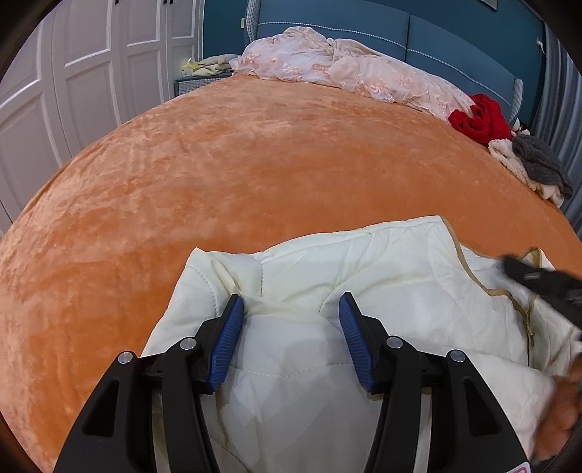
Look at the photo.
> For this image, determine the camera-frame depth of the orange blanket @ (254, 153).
About 0.252 meters
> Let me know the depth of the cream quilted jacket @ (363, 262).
About 0.142 meters
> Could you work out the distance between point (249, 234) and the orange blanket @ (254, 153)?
About 0.135 meters
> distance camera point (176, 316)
About 0.103 meters
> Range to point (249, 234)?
About 0.164 meters
